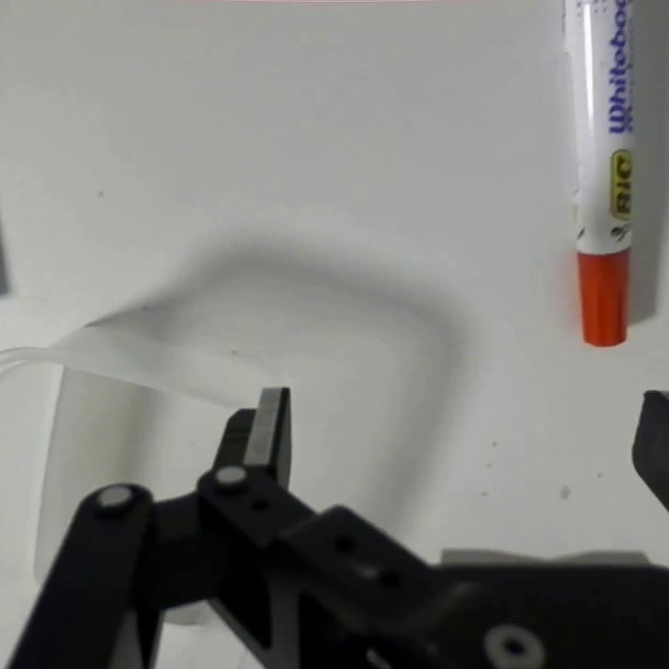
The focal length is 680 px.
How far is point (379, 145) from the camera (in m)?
0.23
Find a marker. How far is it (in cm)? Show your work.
Position in the image: (607, 212)
Opposite edges: (578, 173), (633, 172)
Size in the image = sqrt((633 - 578)**2 + (173 - 172)**2) = 55 px
Physical size ~ 1.7 cm
Depth = focal length * physical size / size in the image = 680 * 1.7 / 55 = 21.0 cm
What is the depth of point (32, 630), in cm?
8.2
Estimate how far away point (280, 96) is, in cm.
22.7
